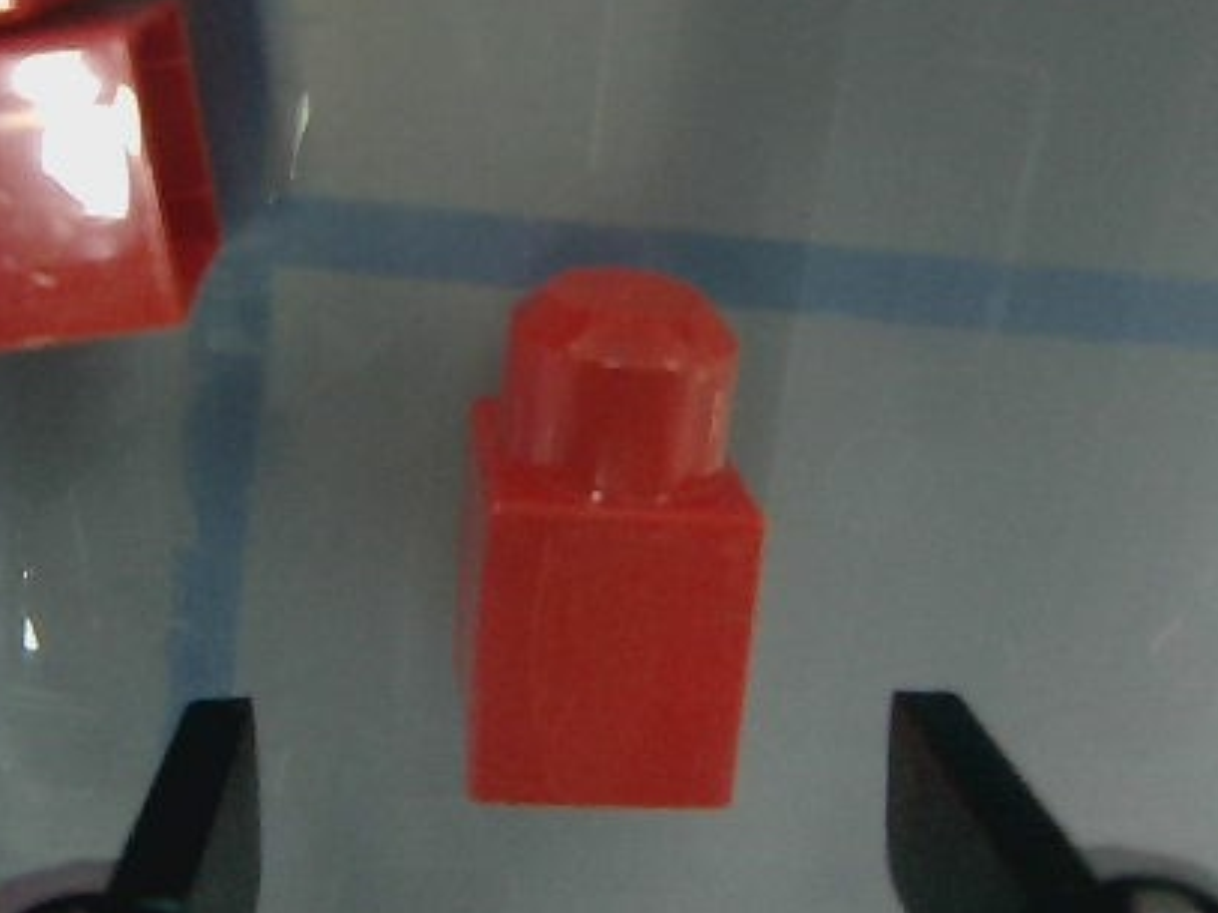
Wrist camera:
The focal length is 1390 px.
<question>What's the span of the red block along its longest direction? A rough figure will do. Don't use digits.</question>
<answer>six centimetres</answer>
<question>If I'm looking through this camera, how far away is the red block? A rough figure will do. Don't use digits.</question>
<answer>fifteen centimetres</answer>
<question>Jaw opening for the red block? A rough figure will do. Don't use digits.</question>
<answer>three centimetres</answer>
